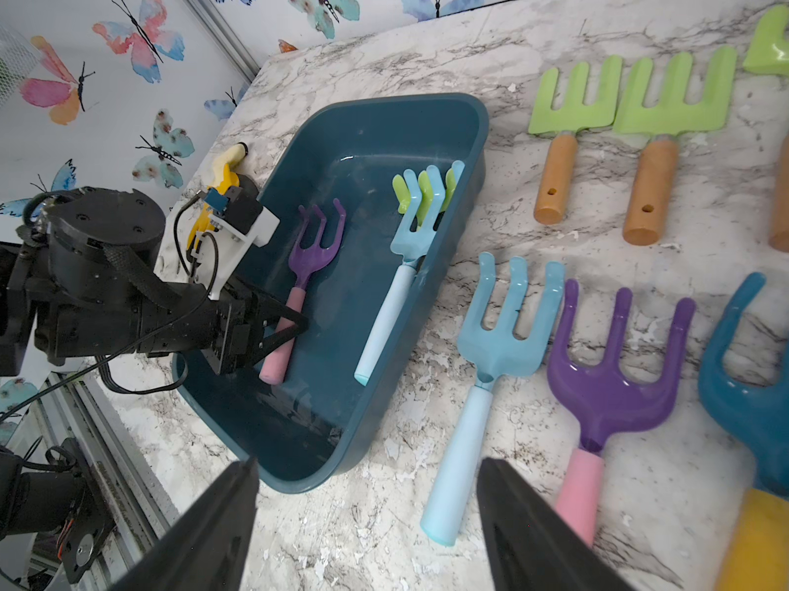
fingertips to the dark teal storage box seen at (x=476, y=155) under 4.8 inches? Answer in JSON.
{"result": false}
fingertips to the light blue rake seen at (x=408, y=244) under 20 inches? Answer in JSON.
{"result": true}
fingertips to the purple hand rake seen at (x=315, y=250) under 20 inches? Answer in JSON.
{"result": true}
